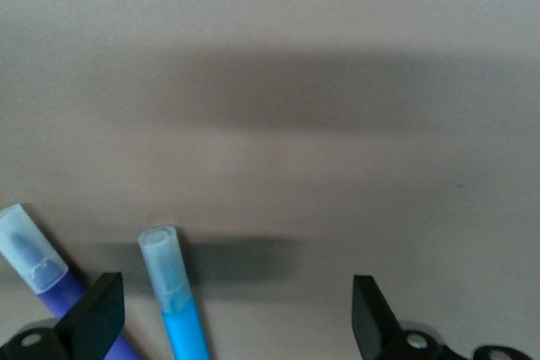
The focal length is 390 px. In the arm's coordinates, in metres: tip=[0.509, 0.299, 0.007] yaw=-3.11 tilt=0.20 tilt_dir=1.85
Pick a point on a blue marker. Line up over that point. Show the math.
Blue marker: at (159, 242)
Spot straight below the gripper: (242, 264)
Gap right in the image ≈ -0.034 m
Gap up in the image ≈ 0.017 m
Image right, in the arm's axes = (cos(yaw), sin(yaw)) = (cos(-3.11), sin(-3.11)) = (-1.000, -0.032)
Image up, in the arm's axes = (-sin(yaw), cos(yaw)) = (0.032, -1.000)
Move = gap right × image right + gap up × image up = -0.034 × (-1.000, -0.032) + 0.017 × (0.032, -1.000) = (0.035, -0.016) m
Target = tip + move = (0.509, 0.299) + (0.035, -0.016) = (0.544, 0.283) m
Distance to move = √(0.035² + (-0.016)²) = 0.038 m
Already lined up (within 0.02 m)? 0.038 ≥ 0.02, so no
